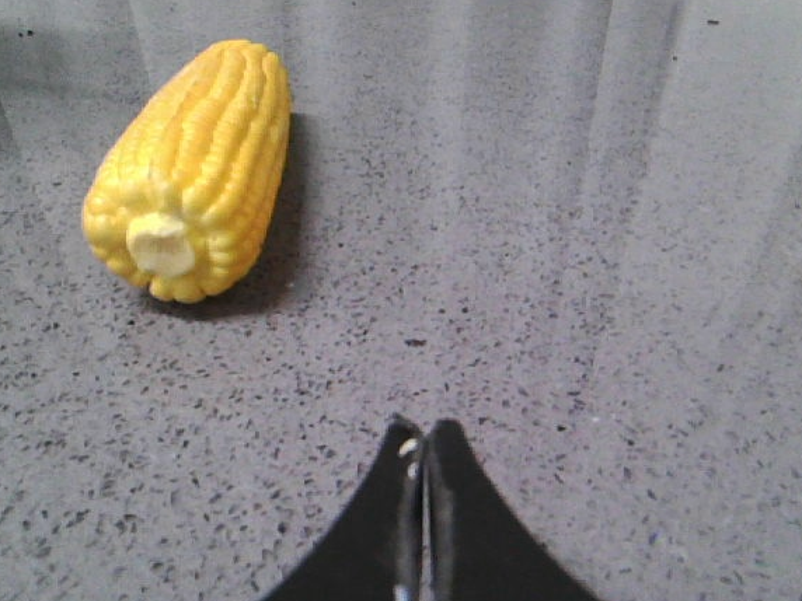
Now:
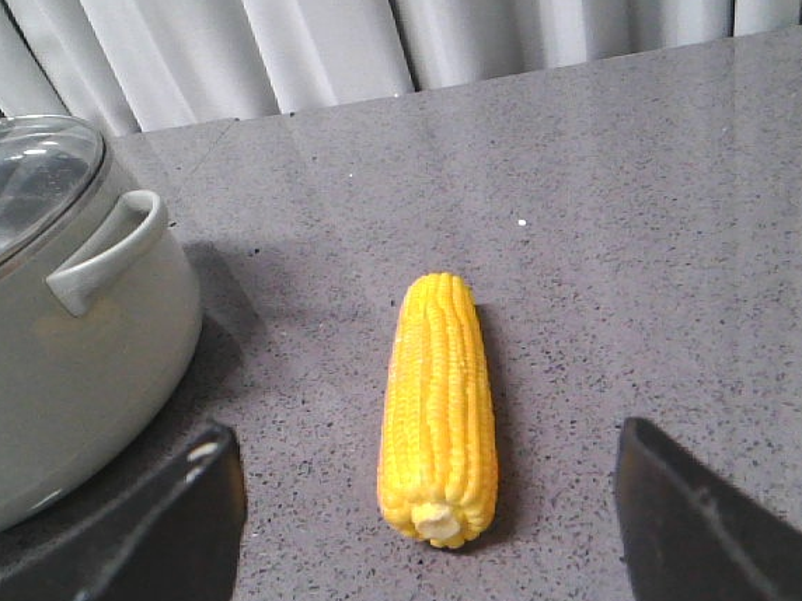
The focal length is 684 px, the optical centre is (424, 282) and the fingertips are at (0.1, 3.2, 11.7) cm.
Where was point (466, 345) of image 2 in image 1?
[265, 92]
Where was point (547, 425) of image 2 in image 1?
[349, 218]
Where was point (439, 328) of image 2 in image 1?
[234, 66]
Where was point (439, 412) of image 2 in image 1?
[204, 121]
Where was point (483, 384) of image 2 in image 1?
[276, 136]
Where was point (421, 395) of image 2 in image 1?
[183, 103]
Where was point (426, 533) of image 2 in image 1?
[145, 261]
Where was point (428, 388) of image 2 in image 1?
[196, 101]
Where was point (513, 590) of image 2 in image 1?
[254, 360]
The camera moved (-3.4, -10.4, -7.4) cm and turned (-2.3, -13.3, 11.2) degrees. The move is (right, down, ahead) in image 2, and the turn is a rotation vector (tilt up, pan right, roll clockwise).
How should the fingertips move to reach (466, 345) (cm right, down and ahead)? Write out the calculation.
Match in image 1: (265, 92)
Lens distortion: small
With the camera's turn undone = (265, 92) rotated by (2.3, 13.3, -11.2) degrees = (389, 87)
Parallax in y = 87 - 345 = -258 px
Pixels from centre = 87 - 282 = -195 px
Depth = (focal length · move down - pixels from centre · move ahead) / parallax = (684 · (-10.4) - (-195) · (-7.4)) / (-258) = (-7113.6 - 1443) / (-258) = -8556.6 / (-258) = 33.2 cm
Right of the camera = (x - centre x) · depth / focal length = (466 - 424) · 33.2 / 684 = 2.0 cm
Down from the camera = (y - centre y) · depth / focal length = (345 - 282) · 33.2 / 684 = 3.1 cm
From the fingertips = (right, down, depth) - fingertips = (2.0, 3.1, 33.2) - (0.1, 3.2, 11.7) = (1.9, -0.1, 21.5) cm
Between the fingers? no
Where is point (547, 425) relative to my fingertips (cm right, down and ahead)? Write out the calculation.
Match in image 1: (349, 218)
Lens distortion: small
With the camera's turn undone = (349, 218) rotated by (2.3, 13.3, -11.2) degrees = (494, 191)
Parallax in y = 191 - 425 = -234 px
Pixels from centre = 191 - 282 = -91 px
Depth = (focal length · move down - pixels from centre · move ahead) / parallax = (684 · (-10.4) - (-91) · (-7.4)) / (-234) = (-7113.6 - 673.4) / (-234) = -7787 / (-234) = 33.3 cm
Right of the camera = (x - centre x) · depth / focal length = (547 - 424) · 33.3 / 684 = 6.0 cm
Down from the camera = (y - centre y) · depth / focal length = (425 - 282) · 33.3 / 684 = 7.0 cm
From the fingertips = (right, down, depth) - fingertips = (6.0, 7.0, 33.3) - (0.1, 3.2, 11.7) = (5.9, 3.8, 21.6) cm
Between the fingers? no
